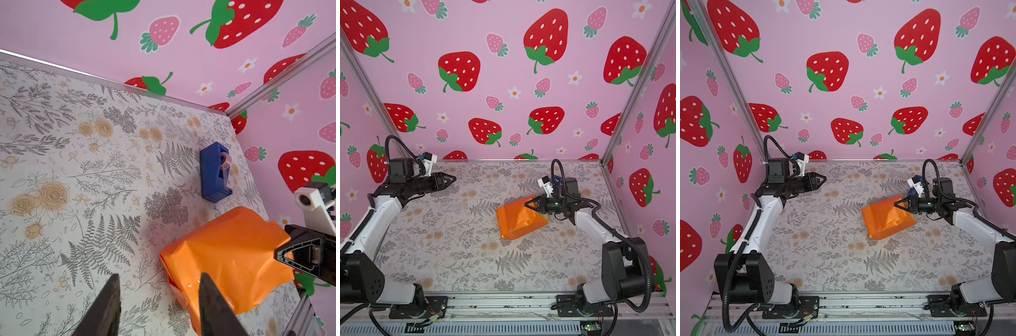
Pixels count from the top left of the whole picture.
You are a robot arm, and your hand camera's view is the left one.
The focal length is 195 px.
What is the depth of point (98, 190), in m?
0.354
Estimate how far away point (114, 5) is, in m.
0.348
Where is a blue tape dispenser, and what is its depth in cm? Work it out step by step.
Pixel: (214, 172)
Edges: (213, 143), (217, 202)
Size in pixels = sqrt((217 - 213)**2 + (202 - 143)**2) = 59 px
Real size ~ 15.7 cm
Depth = focal length * real size / size in pixels = 195 * 15.7 / 59 = 51.9 cm
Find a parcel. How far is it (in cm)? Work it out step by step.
Pixel: (228, 254)
Edges: (178, 294), (287, 234)
Size in pixels = sqrt((287 - 178)**2 + (294 - 234)**2) = 124 px
Real size ~ 20.7 cm
Depth = focal length * real size / size in pixels = 195 * 20.7 / 124 = 32.6 cm
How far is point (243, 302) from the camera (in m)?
0.293
